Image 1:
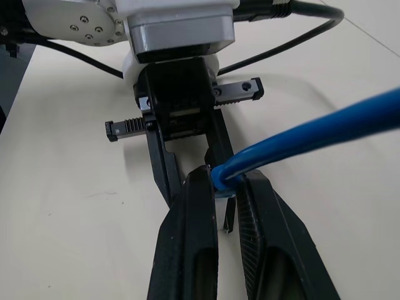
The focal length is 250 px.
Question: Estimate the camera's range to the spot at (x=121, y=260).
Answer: 15.0 cm from the camera.

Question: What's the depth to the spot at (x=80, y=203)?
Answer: Estimated at 17.4 cm.

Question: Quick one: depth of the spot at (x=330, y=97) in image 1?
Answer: Depth: 23.5 cm.

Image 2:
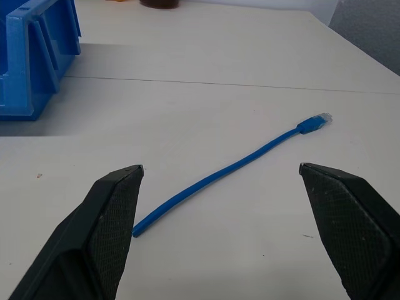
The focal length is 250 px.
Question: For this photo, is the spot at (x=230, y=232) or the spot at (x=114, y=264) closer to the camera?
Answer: The spot at (x=114, y=264) is nearer.

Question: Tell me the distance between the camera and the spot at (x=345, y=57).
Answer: Approximately 40.0 cm.

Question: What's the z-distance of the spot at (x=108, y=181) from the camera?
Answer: Somewhere near 7.7 cm.

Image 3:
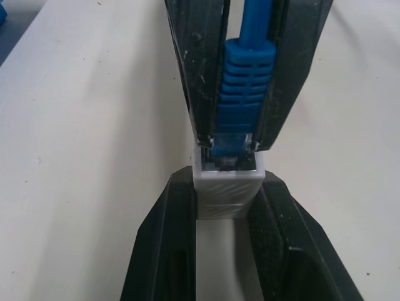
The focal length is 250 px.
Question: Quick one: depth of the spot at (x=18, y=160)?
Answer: Approximately 10.8 cm.

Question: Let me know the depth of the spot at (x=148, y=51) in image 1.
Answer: 9.5 cm, roughly.

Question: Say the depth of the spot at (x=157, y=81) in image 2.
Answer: Looks like 28.5 cm.

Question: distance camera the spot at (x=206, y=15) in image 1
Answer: Roughly 9.2 cm.

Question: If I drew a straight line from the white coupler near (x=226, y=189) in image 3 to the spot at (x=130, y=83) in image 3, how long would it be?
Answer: I get 9.2 cm.

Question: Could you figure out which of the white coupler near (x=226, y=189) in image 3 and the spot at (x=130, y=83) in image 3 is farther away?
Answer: The spot at (x=130, y=83) in image 3 is farther.

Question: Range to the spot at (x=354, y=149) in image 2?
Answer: About 22.3 cm from the camera.

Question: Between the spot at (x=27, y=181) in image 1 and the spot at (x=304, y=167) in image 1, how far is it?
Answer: Roughly 21.0 cm in a straight line.

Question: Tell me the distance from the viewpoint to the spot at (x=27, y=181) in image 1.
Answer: Roughly 18.6 cm.

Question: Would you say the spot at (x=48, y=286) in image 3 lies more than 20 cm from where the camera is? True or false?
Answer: false

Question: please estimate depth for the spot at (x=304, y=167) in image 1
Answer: About 18.6 cm.

